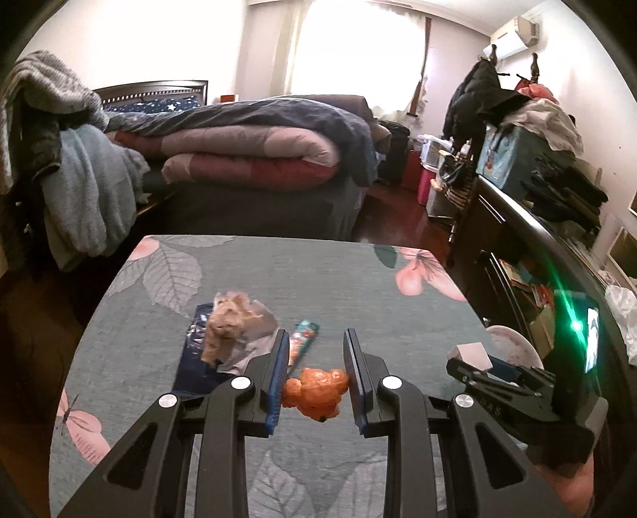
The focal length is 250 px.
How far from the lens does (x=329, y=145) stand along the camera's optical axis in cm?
50.7

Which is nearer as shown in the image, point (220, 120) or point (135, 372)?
point (135, 372)

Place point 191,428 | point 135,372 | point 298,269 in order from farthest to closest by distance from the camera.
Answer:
1. point 298,269
2. point 135,372
3. point 191,428

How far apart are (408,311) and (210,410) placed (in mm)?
305

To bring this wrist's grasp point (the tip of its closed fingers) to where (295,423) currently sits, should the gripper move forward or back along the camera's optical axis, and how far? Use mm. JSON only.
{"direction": "forward", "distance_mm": 56}

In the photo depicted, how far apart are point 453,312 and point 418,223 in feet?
5.80

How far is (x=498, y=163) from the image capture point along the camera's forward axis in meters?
0.83

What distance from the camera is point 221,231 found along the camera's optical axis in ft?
2.23

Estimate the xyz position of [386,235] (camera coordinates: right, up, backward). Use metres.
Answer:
(0.501, 0.265, -1.632)

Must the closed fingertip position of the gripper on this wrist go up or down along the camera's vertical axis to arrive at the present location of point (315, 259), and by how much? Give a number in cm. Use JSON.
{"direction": "up", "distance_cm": 5.8}

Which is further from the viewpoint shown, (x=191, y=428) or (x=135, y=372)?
(x=135, y=372)

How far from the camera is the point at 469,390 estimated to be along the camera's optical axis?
0.14 meters

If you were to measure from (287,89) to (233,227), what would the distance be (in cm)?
286.6

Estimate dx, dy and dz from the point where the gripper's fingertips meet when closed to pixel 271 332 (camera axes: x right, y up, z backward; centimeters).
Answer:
(-4.2, -2.2, -10.0)

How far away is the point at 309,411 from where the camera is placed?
9.1 cm

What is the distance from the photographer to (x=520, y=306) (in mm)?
603

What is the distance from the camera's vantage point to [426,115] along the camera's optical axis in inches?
88.71

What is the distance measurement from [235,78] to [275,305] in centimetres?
362.0

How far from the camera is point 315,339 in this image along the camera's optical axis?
0.27m

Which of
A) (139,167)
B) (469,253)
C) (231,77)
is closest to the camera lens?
(139,167)

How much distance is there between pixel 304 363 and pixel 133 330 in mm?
207

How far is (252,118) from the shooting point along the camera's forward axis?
1.723 ft

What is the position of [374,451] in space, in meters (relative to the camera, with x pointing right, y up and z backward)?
(0.053, -0.157, -0.170)

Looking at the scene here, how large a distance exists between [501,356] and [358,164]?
51.1 cm

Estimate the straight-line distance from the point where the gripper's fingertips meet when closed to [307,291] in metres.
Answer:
0.20

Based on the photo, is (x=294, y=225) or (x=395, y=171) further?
(x=395, y=171)

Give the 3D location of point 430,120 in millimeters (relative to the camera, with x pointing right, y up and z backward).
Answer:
(1392, 1846, -2274)
